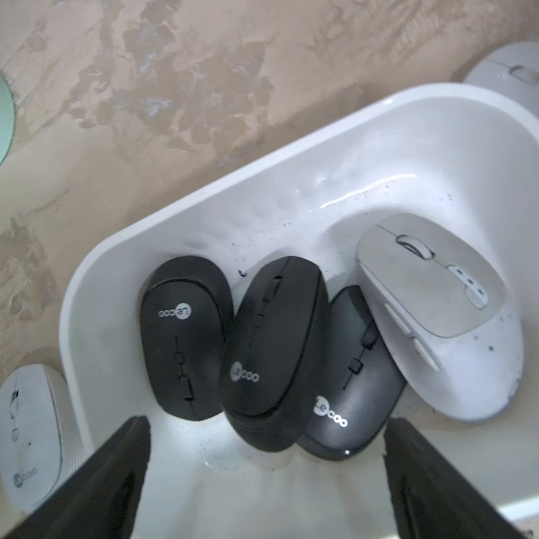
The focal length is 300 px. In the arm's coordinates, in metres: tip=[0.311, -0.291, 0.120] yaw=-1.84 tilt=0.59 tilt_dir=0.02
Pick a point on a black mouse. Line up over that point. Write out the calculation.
Black mouse: at (276, 339)
Going straight down, the gripper lands at: (290, 385)
Gap right in the picture: about -0.008 m
Gap up in the picture: about 0.018 m
Picture right, in the arm's axes = (cos(yaw), sin(yaw)) = (cos(-1.84), sin(-1.84)) = (-0.266, -0.964)
Picture up, in the arm's axes = (-sin(yaw), cos(yaw)) = (0.964, -0.266)
Move = gap right * picture right + gap up * picture up = -0.008 * (-0.266, -0.964) + 0.018 * (0.964, -0.266) = (0.019, 0.003) m
Goal = tip + move = (0.311, -0.291) + (0.019, 0.003) = (0.330, -0.288) m
Length of the move = sqrt(0.019^2 + 0.003^2) = 0.019 m
Already lined up (within 0.02 m)? 0.019 < 0.02, so yes
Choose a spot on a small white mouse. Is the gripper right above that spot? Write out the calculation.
Small white mouse: at (444, 311)
Going straight down, the gripper lands at: (290, 385)
Gap right in the picture: about 0.070 m
Gap up in the picture: about 0.033 m
Picture right, in the arm's axes = (cos(yaw), sin(yaw)) = (cos(-1.84), sin(-1.84)) = (-0.266, -0.964)
Picture up, in the arm's axes = (-sin(yaw), cos(yaw)) = (0.964, -0.266)
Move = gap right * picture right + gap up * picture up = 0.070 * (-0.266, -0.964) + 0.033 * (0.964, -0.266) = (0.013, -0.076) m
Goal = tip + move = (0.311, -0.291) + (0.013, -0.076) = (0.324, -0.367) m
Length of the move = sqrt(0.013^2 + (-0.076)^2) = 0.077 m
Lined up (within 0.02 m)? 0.077 >= 0.02, so no
